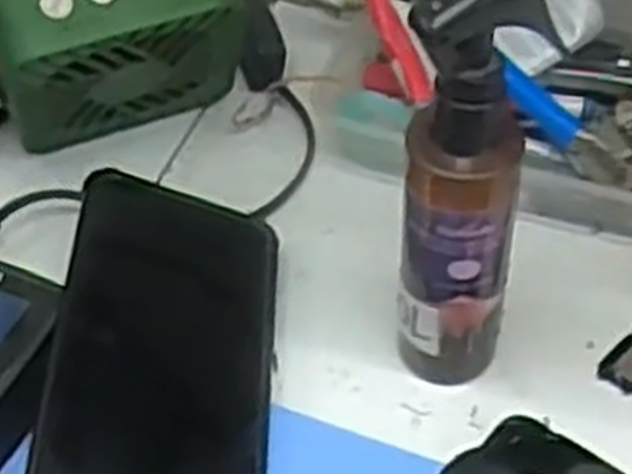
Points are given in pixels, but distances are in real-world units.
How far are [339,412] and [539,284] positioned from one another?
0.10 meters

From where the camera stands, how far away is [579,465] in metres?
0.41

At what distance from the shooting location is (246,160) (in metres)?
0.54

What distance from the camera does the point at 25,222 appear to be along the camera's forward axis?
0.51 metres

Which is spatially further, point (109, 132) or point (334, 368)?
point (109, 132)

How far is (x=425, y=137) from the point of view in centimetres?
38.5

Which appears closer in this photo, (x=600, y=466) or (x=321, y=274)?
(x=600, y=466)

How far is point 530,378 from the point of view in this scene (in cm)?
45.1

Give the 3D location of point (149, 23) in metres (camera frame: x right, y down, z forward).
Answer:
(-0.063, -0.081, 0.472)

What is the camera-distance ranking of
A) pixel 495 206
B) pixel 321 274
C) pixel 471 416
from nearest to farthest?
pixel 495 206, pixel 471 416, pixel 321 274

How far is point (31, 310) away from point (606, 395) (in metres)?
0.21

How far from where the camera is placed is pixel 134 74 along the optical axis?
0.50 metres

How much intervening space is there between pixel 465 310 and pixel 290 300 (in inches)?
3.37

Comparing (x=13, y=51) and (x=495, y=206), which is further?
(x=13, y=51)

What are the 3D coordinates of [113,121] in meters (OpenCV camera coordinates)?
(-0.087, -0.050, 0.536)

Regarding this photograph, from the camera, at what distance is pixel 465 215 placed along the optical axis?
1.286 ft

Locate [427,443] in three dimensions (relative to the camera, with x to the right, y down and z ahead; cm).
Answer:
(4.1, 7.5, 43.4)

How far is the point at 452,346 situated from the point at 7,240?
0.19 meters

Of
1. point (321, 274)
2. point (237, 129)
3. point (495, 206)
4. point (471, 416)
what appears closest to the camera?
point (495, 206)

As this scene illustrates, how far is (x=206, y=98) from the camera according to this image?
0.55 meters

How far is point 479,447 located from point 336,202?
0.14 m

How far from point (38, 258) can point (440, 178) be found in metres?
0.19

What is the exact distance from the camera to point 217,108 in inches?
21.88
